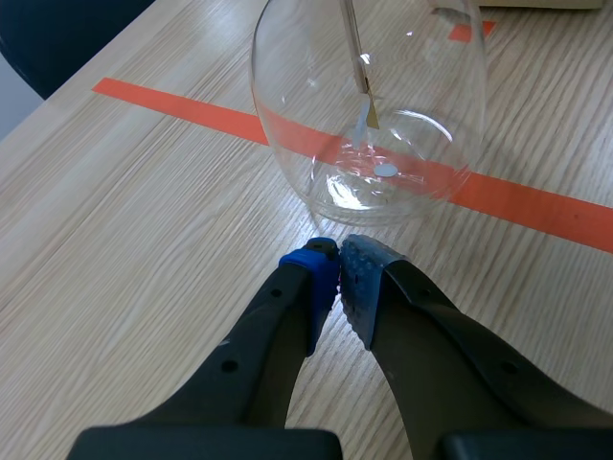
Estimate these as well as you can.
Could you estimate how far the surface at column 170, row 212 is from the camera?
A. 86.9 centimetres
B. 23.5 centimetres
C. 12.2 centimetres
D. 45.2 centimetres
B

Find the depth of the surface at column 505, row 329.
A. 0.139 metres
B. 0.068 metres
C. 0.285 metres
A

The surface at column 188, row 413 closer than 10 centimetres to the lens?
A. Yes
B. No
A

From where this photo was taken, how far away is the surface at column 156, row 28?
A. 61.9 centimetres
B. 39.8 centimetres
B

